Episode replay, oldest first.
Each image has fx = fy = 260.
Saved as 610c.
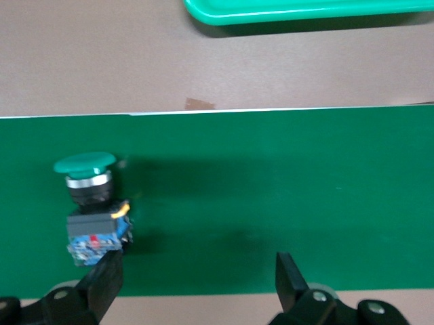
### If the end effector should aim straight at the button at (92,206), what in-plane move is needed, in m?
Left: 0.074m and up: 0.029m

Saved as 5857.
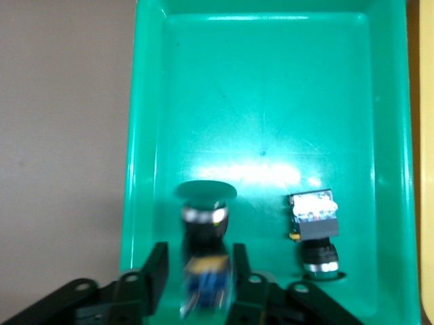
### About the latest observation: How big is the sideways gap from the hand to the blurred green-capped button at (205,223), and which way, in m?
Right: 0.003m

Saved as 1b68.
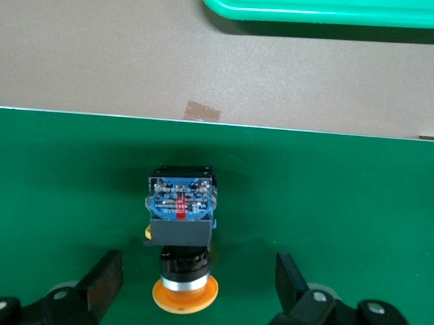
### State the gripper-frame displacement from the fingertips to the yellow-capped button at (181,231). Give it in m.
Left: 0.009m, up: 0.029m and back: 0.028m

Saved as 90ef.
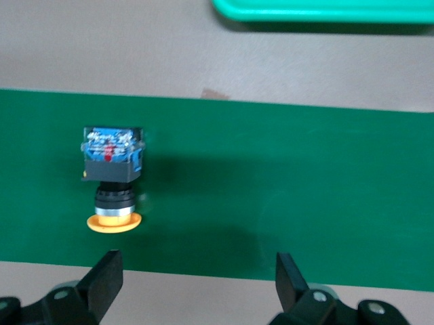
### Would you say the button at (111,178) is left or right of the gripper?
Left

